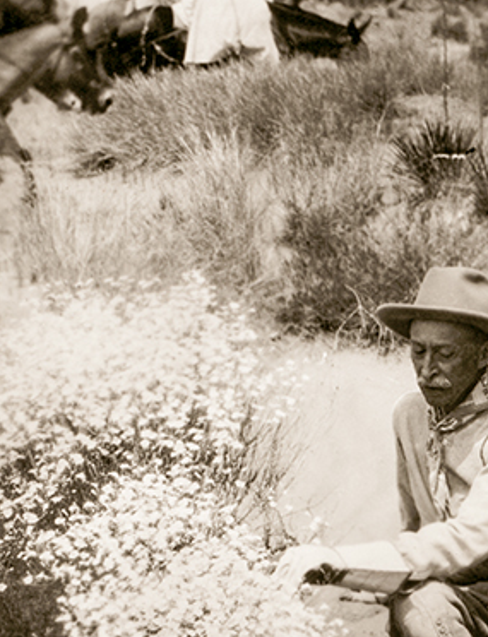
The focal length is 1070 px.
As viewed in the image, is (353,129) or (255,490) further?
(353,129)

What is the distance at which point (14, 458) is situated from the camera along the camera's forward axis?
321 cm

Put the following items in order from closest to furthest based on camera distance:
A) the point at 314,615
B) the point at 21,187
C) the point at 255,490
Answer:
the point at 314,615
the point at 255,490
the point at 21,187

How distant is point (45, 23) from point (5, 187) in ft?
3.24

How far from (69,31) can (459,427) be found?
2.97m

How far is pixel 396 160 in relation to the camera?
4307 millimetres

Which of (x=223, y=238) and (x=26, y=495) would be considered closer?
(x=26, y=495)

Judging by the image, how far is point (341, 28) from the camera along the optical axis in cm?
510

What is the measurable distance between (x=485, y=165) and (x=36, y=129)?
186 centimetres

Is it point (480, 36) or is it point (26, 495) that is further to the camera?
point (480, 36)

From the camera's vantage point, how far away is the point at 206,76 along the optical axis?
483 centimetres

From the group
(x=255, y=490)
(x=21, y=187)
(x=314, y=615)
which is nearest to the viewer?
(x=314, y=615)

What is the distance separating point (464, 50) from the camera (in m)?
4.48

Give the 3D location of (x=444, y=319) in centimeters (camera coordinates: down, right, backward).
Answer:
(0, 54, -290)

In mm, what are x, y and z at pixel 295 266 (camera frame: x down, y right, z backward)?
(-210, 206, -4299)

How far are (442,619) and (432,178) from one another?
1953 millimetres

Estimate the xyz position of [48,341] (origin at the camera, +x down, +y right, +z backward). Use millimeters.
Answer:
(77, -648, -3529)

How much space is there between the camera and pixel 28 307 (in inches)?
153

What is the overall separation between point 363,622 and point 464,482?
0.53 metres

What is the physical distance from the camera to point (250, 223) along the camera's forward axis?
4.42 m

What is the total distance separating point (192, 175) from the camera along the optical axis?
4544 millimetres

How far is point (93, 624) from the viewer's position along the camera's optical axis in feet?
9.49

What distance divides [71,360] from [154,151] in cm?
151
